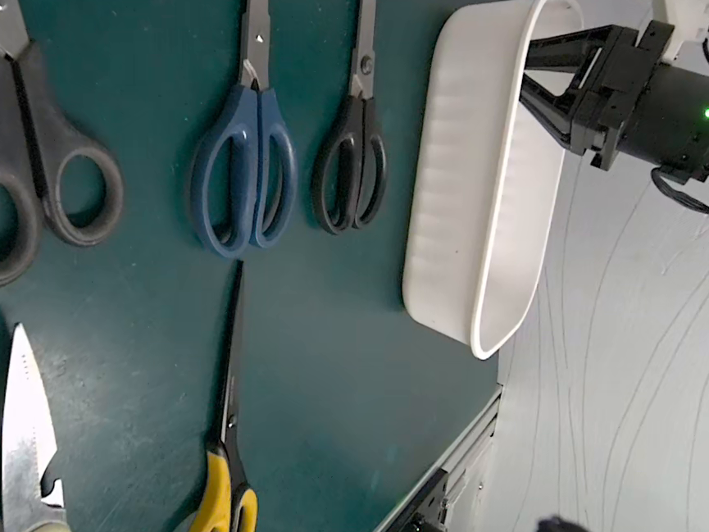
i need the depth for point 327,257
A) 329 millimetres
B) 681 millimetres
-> A) 329 millimetres
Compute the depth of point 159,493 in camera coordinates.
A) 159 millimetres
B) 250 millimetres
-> B) 250 millimetres
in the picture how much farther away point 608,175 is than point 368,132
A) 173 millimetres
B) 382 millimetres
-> B) 382 millimetres
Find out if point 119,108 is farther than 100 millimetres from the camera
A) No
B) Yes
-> B) Yes
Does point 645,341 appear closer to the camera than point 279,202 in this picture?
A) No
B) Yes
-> A) No
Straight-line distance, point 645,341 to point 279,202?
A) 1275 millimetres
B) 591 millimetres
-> B) 591 millimetres
